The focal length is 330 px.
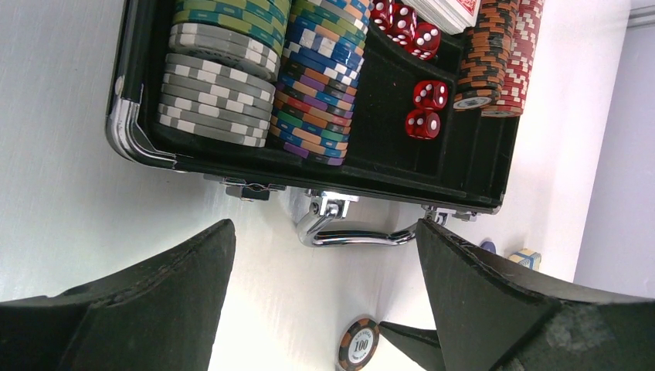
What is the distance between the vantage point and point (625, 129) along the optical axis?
67.7cm

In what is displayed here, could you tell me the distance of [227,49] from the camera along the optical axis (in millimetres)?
107

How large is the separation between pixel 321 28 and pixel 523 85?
0.202m

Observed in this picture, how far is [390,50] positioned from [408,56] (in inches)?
0.70

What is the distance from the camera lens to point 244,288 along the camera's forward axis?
176mm

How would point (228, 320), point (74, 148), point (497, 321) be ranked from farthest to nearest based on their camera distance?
point (228, 320) > point (74, 148) > point (497, 321)

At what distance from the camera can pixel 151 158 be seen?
0.352 feet

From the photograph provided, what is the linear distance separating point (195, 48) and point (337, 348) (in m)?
0.207

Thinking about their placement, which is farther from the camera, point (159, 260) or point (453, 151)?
point (453, 151)

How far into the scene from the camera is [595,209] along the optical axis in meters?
0.693

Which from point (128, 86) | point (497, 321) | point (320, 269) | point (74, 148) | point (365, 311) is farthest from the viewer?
point (365, 311)

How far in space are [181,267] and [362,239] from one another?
0.139 metres

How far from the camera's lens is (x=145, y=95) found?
10.4 cm

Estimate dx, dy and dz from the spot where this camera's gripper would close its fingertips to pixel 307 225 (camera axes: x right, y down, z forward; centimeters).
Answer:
(-1.0, 0.3, 2.8)

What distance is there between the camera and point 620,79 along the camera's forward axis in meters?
0.695

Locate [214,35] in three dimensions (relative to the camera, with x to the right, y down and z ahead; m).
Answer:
(-0.037, -0.048, 0.105)

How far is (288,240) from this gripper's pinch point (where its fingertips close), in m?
0.048

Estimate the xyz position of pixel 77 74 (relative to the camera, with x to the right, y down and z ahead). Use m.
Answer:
(-0.091, -0.040, 0.119)

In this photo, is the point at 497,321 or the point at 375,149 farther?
the point at 375,149

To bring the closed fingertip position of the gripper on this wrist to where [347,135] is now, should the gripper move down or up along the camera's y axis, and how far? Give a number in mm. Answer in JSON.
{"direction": "up", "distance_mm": 41}

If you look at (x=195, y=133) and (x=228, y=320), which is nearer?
(x=195, y=133)

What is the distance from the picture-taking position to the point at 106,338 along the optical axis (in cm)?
6.3

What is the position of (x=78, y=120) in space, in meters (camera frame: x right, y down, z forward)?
(-0.092, -0.024, 0.120)

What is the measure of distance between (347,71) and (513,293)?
0.347 ft

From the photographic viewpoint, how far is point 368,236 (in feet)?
0.729

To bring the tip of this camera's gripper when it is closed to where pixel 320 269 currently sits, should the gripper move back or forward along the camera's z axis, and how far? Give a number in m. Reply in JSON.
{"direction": "forward", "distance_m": 0.060}
